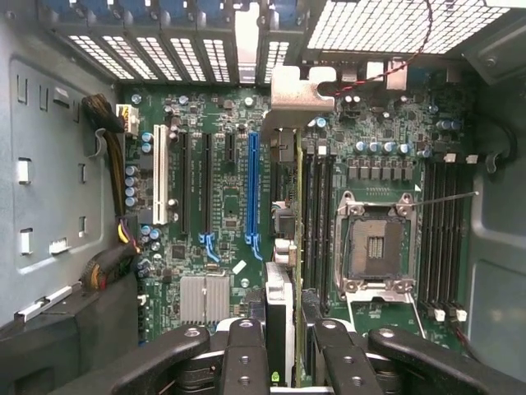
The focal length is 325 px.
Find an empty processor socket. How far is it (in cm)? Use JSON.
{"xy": [374, 246], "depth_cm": 30.0}
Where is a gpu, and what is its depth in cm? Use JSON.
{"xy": [279, 321], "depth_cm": 13.4}
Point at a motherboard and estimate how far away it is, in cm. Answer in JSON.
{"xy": [222, 205], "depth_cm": 29.4}
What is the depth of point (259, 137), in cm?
29.1
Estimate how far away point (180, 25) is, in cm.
18.1
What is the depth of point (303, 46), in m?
0.24
